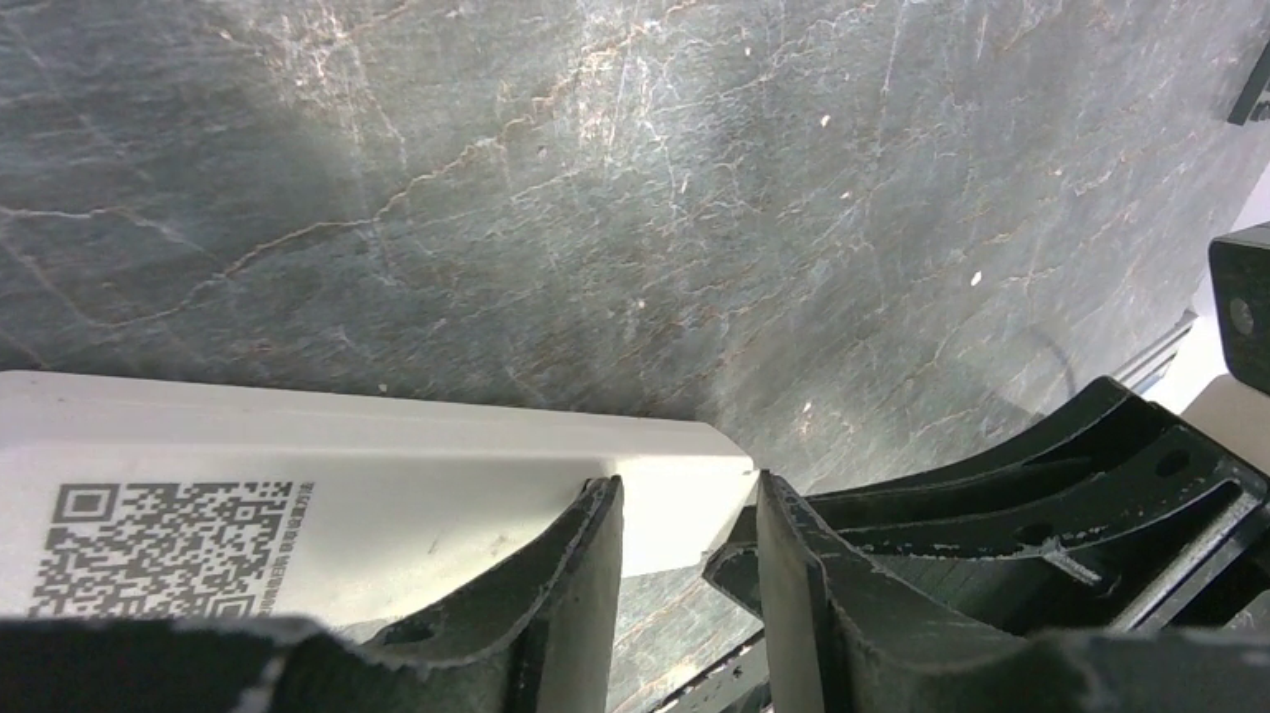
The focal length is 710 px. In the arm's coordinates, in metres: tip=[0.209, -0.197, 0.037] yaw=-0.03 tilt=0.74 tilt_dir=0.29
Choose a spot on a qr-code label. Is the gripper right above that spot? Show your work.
Qr-code label: pixel (157, 548)
Spot straight below the gripper: (652, 462)
Gap right in the picture ~ -0.081 m
Gap up in the picture ~ 0.037 m, after correcting for the viewing angle (in raw pixels, the point is below the landing spot)
Picture right, in the arm's axes = (cos(yaw), sin(yaw)) = (cos(-0.03), sin(-0.03)) = (1.000, -0.030)
Picture up, in the arm's axes = (-sin(yaw), cos(yaw)) = (0.030, 1.000)
Move = gap right * picture right + gap up * picture up = -0.081 * (1.000, -0.030) + 0.037 * (0.030, 1.000) = (-0.080, 0.039) m
Target = tip + move = (0.209, -0.197) + (-0.080, 0.039) = (0.129, -0.158) m
Length of the move = sqrt((-0.080)**2 + 0.039**2) = 0.089 m
Lined up (within 0.02 m)? 0.089 >= 0.02, so no
